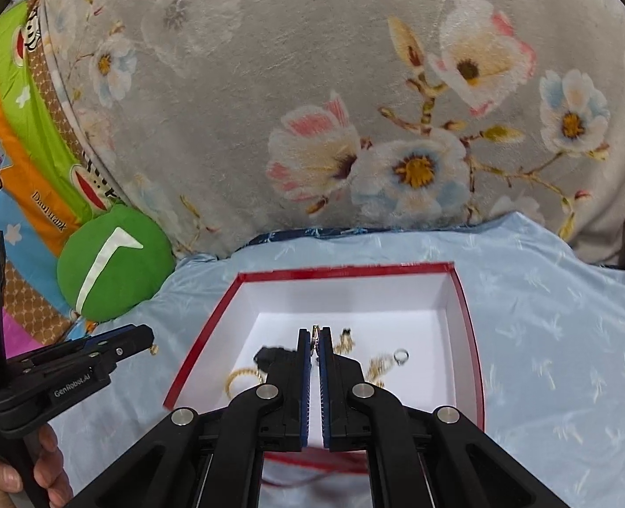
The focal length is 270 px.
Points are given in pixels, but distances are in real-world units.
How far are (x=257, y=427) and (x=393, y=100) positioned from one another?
0.414 m

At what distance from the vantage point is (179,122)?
1.397 ft

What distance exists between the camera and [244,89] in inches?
14.39

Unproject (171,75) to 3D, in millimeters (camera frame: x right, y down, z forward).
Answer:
(-246, -316, 356)

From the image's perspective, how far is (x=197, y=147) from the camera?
463 mm

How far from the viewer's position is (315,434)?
232 mm

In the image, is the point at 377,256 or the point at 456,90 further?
the point at 377,256

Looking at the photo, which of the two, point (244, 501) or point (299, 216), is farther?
point (299, 216)

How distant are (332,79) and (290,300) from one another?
350 millimetres

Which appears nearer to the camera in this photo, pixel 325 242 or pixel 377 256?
pixel 377 256

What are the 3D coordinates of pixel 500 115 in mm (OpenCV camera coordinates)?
(285, -218, 305)

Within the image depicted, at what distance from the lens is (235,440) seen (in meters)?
0.056

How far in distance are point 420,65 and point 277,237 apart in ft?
1.403

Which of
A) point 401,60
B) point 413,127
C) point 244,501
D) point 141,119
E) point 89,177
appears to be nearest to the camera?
point 244,501

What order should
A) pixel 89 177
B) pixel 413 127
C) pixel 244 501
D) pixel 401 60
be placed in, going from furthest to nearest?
1. pixel 89 177
2. pixel 413 127
3. pixel 401 60
4. pixel 244 501

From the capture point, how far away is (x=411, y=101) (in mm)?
336

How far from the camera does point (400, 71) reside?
30.9 cm

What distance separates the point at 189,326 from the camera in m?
0.488

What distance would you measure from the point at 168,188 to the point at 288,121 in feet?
1.083

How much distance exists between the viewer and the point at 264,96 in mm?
371

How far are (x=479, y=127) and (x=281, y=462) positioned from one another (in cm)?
53.5

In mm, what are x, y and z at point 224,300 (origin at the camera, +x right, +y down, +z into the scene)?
(-132, 68, 390)

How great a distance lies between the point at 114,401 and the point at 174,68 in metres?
0.601
